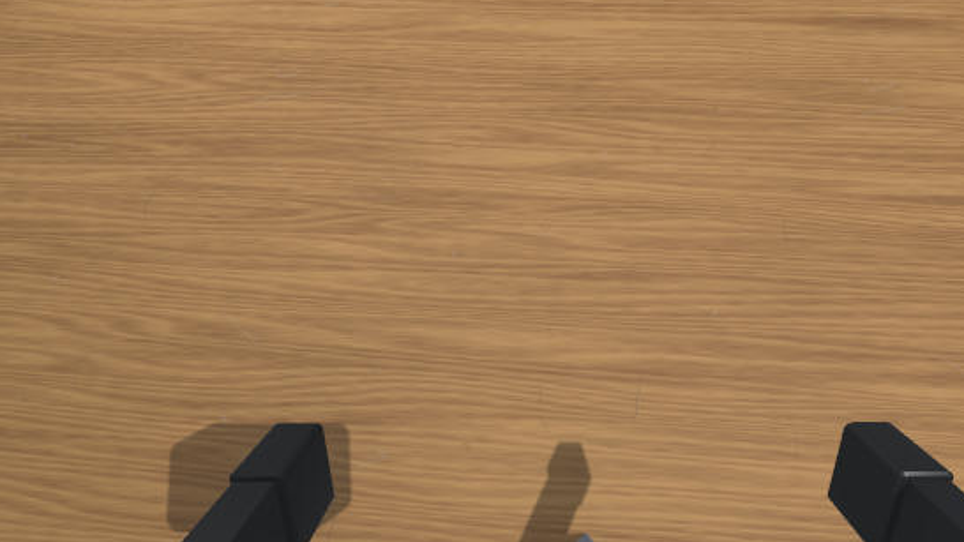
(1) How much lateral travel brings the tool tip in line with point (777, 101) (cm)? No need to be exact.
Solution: right 13
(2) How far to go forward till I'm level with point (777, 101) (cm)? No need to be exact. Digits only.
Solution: 22
